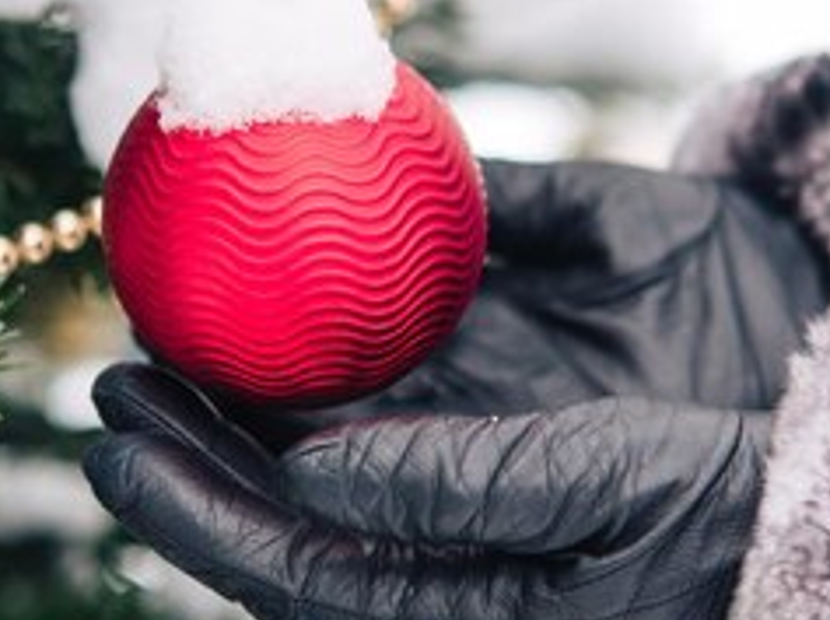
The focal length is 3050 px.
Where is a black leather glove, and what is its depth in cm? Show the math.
Position in the image: (450, 530)
Edge pixels: (99, 495), (737, 558)
Size in the image = sqrt((737 - 99)^2 + (558 - 495)^2) = 641 px
Real size ≈ 14.4 cm
Distance from the camera = focal length * real size / size in the image = 3050 * 14.4 / 641 = 68.5 cm
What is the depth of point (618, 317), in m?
0.838
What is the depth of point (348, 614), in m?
0.679
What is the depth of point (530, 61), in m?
1.016
